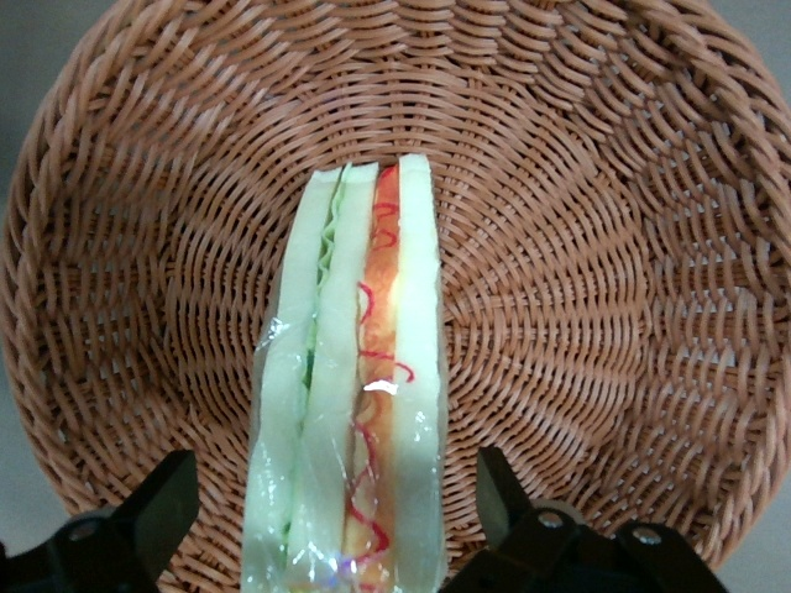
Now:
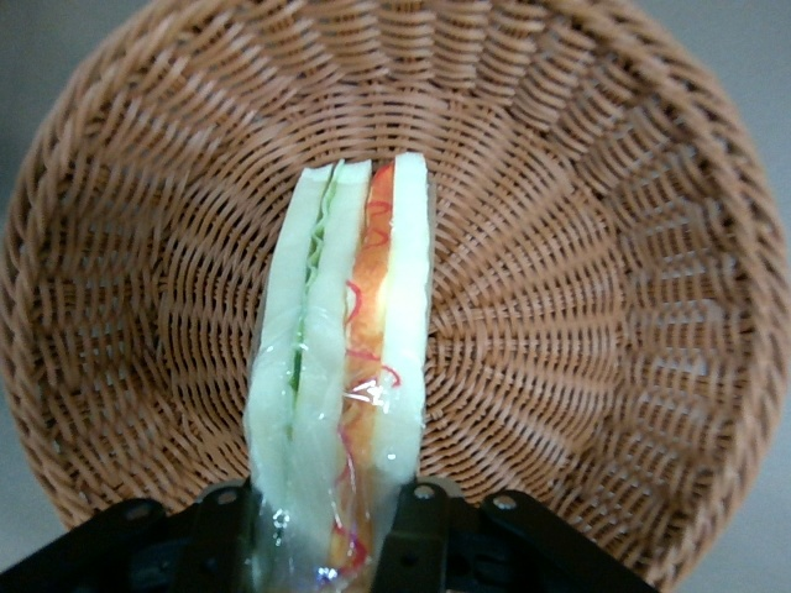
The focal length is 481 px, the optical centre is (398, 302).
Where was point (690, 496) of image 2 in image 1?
[717, 491]
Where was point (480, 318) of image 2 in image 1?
[498, 305]
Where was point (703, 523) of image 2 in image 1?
[731, 520]
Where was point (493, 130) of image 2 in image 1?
[514, 110]
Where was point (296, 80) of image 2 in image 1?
[308, 57]
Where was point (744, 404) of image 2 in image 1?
[777, 397]
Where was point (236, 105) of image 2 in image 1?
[246, 82]
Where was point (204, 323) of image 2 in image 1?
[213, 309]
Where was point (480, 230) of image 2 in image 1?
[499, 214]
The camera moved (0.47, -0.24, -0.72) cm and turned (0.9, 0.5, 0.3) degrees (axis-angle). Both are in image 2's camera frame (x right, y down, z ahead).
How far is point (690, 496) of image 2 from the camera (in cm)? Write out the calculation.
Match in image 1: (717, 491)
Lens distortion: small
With the camera's turn undone = (717, 491) rotated by (-0.9, -0.5, -0.3) degrees = (714, 497)
Parallax in x = 714 - 690 = 24 px
Pixels from centre = 714 - 398 = 316 px
Depth = (focal length * move right - pixels from centre * move ahead) / parallax = (481 * 0.47 - 316 * (-0.72)) / 24 = (226.07 - (-227.52)) / 24 = 453.59 / 24 = 18.9 cm
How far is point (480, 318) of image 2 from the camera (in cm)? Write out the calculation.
Match in image 1: (498, 305)
Lens distortion: small
With the camera's turn undone = (498, 305) rotated by (-0.9, -0.5, -0.3) degrees = (494, 312)
Parallax in x = 494 - 480 = 14 px
Pixels from centre = 494 - 398 = 96 px
Depth = (focal length * move right - pixels from centre * move ahead) / parallax = (481 * 0.47 - 96 * (-0.72)) / 14 = (226.07 - (-69.12)) / 14 = 295.19 / 14 = 21.1 cm
